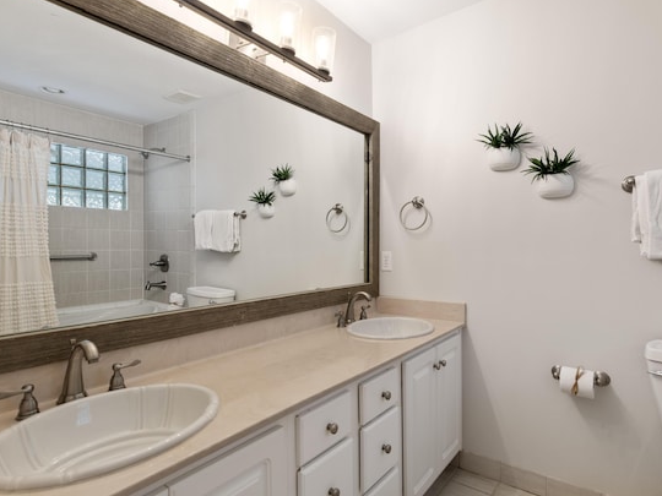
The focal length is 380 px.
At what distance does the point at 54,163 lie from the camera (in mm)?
1075

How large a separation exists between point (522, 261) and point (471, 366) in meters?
0.62

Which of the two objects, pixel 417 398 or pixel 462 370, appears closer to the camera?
pixel 417 398

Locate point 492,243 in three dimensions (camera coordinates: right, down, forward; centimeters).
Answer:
(82, -3, 195)

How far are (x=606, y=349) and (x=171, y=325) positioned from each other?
5.89 ft

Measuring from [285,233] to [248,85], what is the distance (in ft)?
2.24

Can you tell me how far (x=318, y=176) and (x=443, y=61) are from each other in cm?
95

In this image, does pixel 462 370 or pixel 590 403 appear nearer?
pixel 590 403

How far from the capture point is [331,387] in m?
1.13

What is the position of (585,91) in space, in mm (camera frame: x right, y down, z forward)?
(1137, -703, 1714)

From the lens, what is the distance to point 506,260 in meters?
1.91

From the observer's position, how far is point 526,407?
1865 millimetres

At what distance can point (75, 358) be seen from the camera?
988 mm

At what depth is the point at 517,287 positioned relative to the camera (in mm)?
1886

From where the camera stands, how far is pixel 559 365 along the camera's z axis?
5.81 ft

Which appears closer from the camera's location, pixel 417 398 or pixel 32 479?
pixel 32 479

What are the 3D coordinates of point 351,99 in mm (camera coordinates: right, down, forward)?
(116, -865, 2209)

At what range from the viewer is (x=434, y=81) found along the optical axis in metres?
2.13

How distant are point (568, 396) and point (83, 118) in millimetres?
2216

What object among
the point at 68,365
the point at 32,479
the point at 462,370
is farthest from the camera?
the point at 462,370

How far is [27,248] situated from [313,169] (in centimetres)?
129

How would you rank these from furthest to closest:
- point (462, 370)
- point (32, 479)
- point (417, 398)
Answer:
point (462, 370), point (417, 398), point (32, 479)

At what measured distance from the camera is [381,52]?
233 cm
